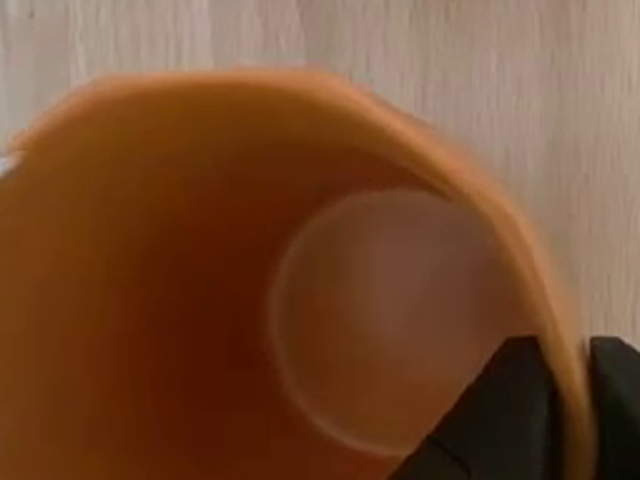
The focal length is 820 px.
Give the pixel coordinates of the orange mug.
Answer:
[184, 350]

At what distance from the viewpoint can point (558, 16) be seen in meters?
0.18

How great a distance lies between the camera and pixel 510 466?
6.8 cm

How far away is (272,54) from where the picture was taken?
0.649 feet

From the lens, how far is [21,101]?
0.878ft

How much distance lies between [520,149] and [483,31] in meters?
0.03

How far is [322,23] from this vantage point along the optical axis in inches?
7.56

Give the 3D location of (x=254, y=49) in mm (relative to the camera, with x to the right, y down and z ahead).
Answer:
(-14, -45, 199)

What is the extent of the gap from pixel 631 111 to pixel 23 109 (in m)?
0.18

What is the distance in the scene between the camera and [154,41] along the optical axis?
0.21m

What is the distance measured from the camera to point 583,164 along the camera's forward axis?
17.6cm

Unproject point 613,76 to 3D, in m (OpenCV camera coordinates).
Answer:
(0.065, -0.037, 0.173)

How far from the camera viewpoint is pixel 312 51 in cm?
19.3
